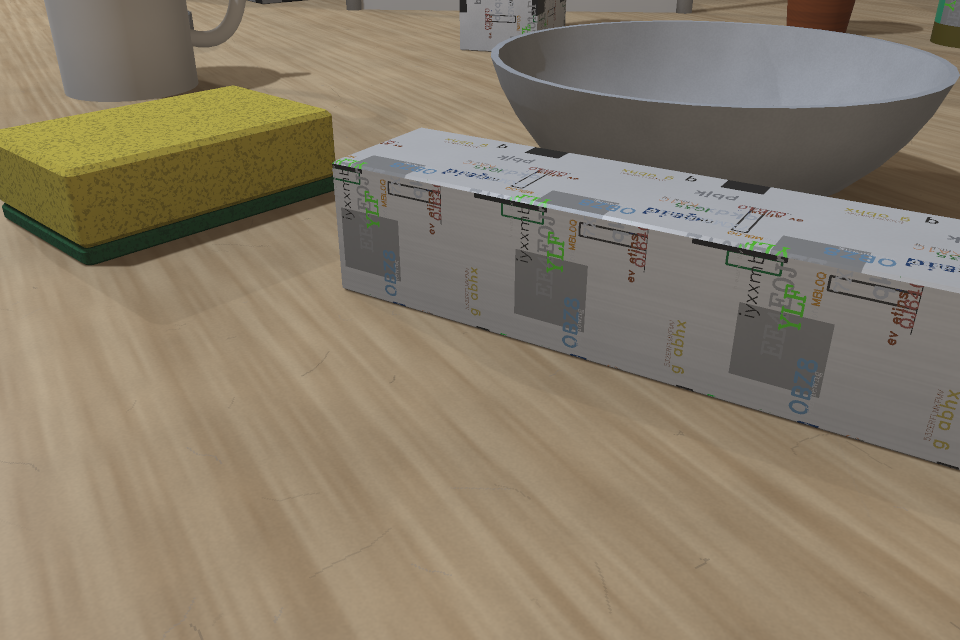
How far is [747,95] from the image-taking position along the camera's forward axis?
0.40 metres

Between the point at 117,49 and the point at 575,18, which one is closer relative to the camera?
the point at 117,49

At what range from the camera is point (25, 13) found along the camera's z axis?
81.0cm

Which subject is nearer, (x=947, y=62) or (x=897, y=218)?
(x=897, y=218)

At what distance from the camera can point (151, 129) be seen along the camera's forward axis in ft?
1.04

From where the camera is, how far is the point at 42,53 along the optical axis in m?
0.63

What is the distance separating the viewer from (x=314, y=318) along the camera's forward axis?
9.99 inches

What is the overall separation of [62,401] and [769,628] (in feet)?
0.56

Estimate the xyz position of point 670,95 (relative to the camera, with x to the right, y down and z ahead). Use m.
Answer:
(0.091, -0.107, 0.407)

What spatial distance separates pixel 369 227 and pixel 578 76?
0.599 feet

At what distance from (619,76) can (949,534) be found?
0.28 metres

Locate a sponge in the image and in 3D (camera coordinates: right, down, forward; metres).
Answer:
(162,169), at (-0.110, -0.052, 0.295)

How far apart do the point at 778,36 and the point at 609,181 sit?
0.21m

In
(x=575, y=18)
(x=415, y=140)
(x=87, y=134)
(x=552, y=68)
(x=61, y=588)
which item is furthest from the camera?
(x=575, y=18)

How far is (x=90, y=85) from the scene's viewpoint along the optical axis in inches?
19.36

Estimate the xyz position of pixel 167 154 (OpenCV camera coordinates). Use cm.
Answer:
(-10.8, -5.7, 29.5)

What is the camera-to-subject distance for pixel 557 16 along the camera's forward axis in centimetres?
66.9

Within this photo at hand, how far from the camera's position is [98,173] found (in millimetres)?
279
